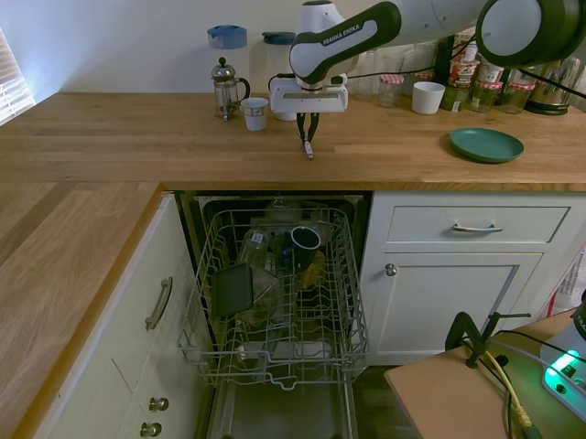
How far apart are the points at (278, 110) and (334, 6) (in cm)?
26.6
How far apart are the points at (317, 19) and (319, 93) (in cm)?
17.9
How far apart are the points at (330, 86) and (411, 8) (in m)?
0.332
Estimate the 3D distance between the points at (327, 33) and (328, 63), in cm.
5.2
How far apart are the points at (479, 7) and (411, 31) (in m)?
0.102
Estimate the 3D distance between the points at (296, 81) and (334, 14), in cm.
17.5
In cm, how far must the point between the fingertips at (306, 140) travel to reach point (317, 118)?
7.7
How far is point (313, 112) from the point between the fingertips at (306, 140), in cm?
9.3
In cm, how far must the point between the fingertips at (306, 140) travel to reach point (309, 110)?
10.2
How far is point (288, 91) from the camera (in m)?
0.903
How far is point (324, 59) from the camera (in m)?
0.696
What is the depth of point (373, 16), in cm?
60.2
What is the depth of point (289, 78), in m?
0.894
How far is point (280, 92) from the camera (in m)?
0.904
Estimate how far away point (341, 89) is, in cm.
90.4
